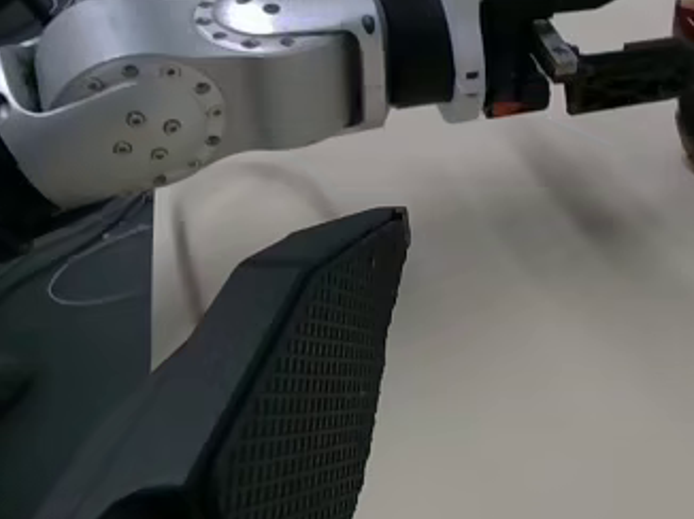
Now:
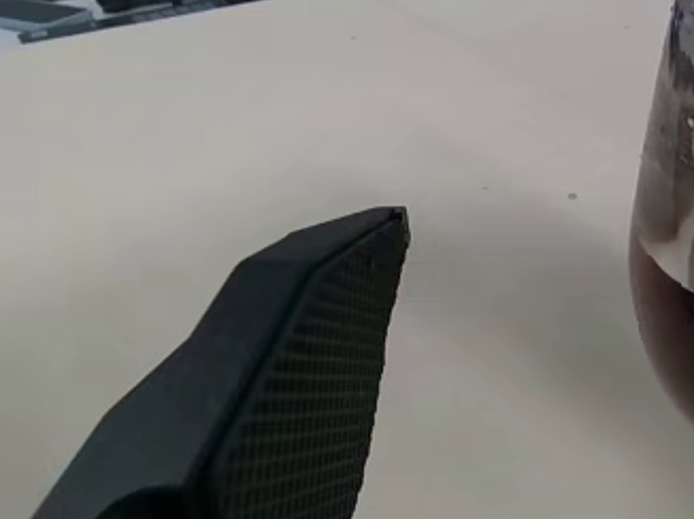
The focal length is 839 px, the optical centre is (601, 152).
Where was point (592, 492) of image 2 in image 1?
out of view
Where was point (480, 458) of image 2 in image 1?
out of view
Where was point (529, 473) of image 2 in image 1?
out of view
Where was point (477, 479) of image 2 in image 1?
out of view
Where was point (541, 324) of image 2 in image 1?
out of view
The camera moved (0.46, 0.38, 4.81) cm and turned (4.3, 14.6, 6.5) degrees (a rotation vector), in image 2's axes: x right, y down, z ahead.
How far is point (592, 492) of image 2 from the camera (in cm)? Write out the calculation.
In image 1: out of view, so can't triangulate
Depth ≈ 25.5 cm
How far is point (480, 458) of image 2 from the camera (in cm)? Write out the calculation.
In image 1: out of view, so can't triangulate
Depth ≈ 26.5 cm
